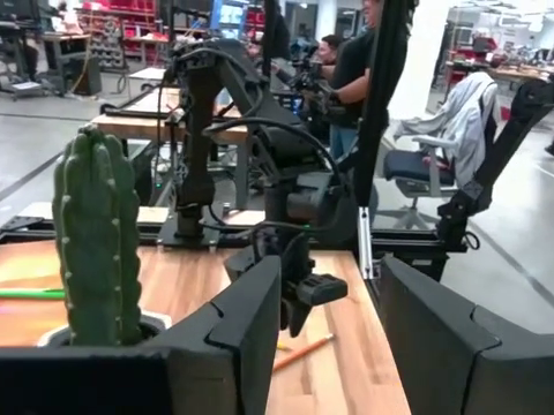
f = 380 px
**Given point (419, 61) and point (30, 181), return the one farther from the camera.
A) point (419, 61) B) point (30, 181)**
A) point (419, 61)

**Distance of point (59, 126) relative to point (77, 310)?
A) 8.6 m B) 2.7 m C) 4.8 m**
C) 4.8 m

**Ranking point (77, 310) and point (421, 159) by distance from the camera, which comes out farther?
A) point (421, 159) B) point (77, 310)**
A) point (421, 159)

**Give me the depth of point (541, 291).
A) 2.2 m B) 3.4 m**
A) 2.2 m

